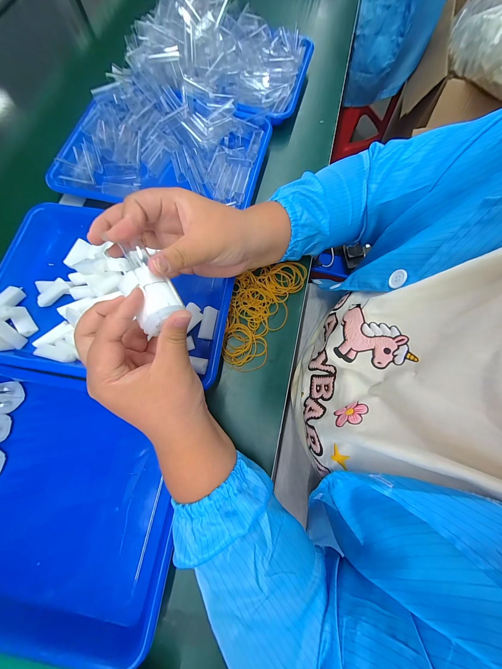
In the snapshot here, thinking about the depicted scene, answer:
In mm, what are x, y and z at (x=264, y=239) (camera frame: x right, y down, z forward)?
(15, -106, 250)

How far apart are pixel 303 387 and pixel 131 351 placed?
0.756 ft

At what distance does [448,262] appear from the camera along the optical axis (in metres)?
0.185

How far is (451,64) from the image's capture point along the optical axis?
0.828 meters

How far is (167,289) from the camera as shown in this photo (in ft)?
0.647

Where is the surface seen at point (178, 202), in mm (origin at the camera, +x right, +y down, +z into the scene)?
(-68, -125, 212)

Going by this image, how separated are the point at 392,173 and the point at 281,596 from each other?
44.0 centimetres

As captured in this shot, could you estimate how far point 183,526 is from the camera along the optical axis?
0.196 metres

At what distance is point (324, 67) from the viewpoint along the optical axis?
51.1 centimetres

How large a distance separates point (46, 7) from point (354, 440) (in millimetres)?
1719

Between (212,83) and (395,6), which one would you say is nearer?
(212,83)

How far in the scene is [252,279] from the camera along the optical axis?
13.35 inches

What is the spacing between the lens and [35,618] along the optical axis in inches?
8.95

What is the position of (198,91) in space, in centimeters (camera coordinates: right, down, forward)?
(-9.2, -42.9, 39.6)

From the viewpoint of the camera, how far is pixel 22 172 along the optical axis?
4.076 ft

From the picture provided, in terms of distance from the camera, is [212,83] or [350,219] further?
[212,83]

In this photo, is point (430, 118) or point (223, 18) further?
point (430, 118)

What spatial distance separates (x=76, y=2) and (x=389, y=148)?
1.496m

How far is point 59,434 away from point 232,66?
0.707 metres

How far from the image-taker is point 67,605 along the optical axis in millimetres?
239

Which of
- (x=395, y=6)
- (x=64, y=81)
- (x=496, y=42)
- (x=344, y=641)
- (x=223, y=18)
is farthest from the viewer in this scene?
(x=64, y=81)

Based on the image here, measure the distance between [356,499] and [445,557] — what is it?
0.268ft

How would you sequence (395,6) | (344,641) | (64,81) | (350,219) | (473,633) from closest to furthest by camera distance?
(473,633), (344,641), (350,219), (395,6), (64,81)
